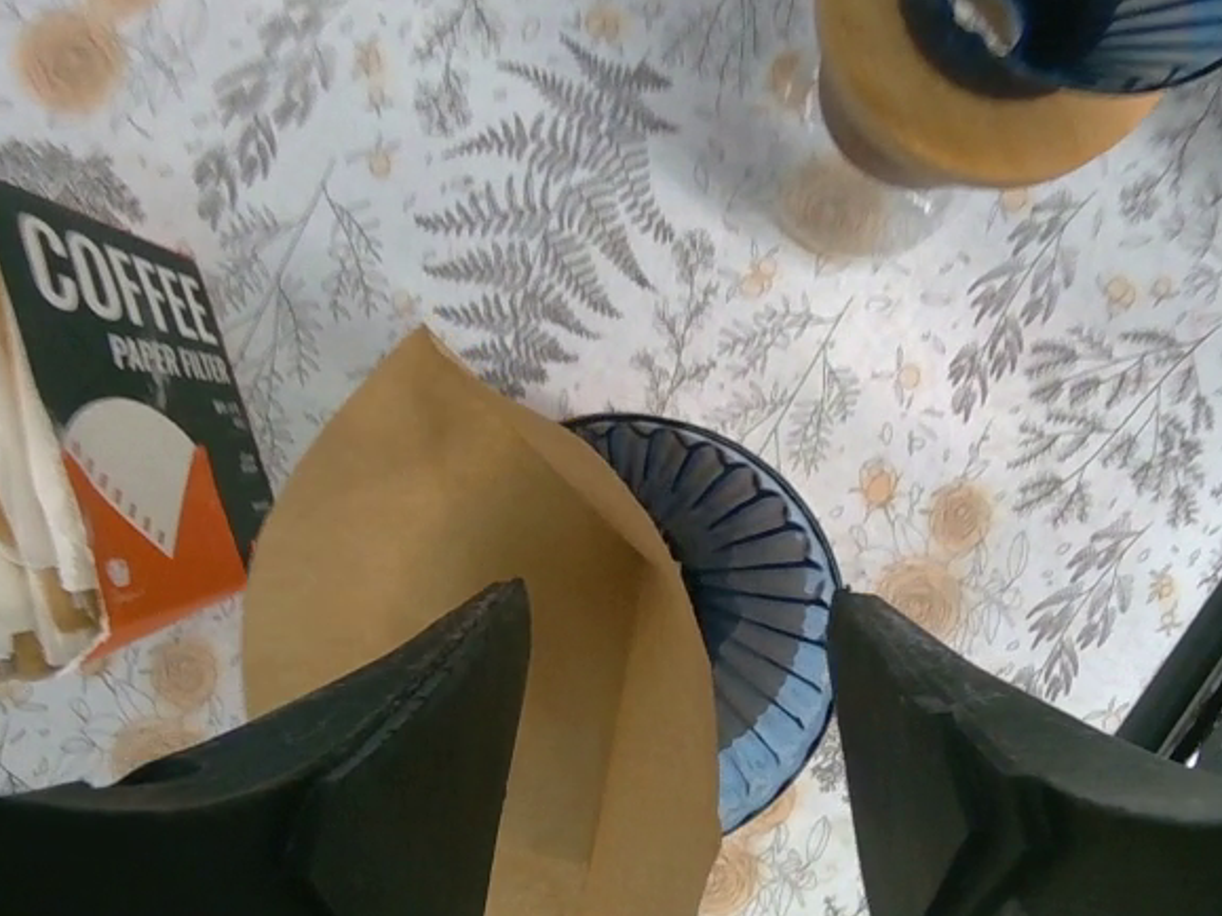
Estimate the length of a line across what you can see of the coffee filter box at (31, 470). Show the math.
Actual span ≈ 14.0 cm
Edges: (31, 195), (31, 678)
Span in the image = 678 - 195 = 483 px
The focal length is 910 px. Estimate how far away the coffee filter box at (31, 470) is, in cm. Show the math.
Depth = focal length · actual span / span in the image = 910 · 14.0 / 483 = 26.4 cm
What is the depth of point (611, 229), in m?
0.378
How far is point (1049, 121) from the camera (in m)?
0.239
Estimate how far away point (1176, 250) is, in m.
0.393
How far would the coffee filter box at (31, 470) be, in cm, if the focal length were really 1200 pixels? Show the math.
Depth = focal length · actual span / span in the image = 1200 · 14.0 / 483 = 34.8 cm
